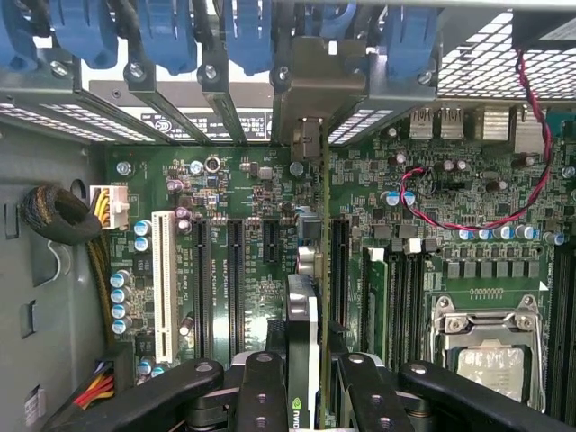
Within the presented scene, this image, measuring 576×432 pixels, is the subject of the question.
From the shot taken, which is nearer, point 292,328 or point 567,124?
point 292,328

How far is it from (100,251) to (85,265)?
11mm

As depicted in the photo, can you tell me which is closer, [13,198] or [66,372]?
[13,198]

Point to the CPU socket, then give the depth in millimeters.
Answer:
[490, 352], 219 millimeters

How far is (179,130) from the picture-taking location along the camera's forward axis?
6.76 inches

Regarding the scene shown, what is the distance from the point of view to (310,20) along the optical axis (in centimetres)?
9.3

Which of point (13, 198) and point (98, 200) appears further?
point (98, 200)

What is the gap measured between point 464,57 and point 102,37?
0.12m

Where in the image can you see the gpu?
[305,307]

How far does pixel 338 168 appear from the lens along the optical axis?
0.21 metres

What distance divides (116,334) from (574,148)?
0.30 m

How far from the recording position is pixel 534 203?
0.722ft

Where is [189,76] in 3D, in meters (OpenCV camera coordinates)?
(-0.027, -0.040, 0.099)

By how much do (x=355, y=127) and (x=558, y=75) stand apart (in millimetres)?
84

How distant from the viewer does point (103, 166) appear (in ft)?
0.67

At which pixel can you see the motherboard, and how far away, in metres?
(262, 180), 0.210 metres

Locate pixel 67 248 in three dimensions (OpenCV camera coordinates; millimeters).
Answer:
(-106, 14, 168)

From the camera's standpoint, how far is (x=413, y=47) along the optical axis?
0.292ft

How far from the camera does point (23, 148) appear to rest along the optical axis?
14.6cm

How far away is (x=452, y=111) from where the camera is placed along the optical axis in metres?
0.20
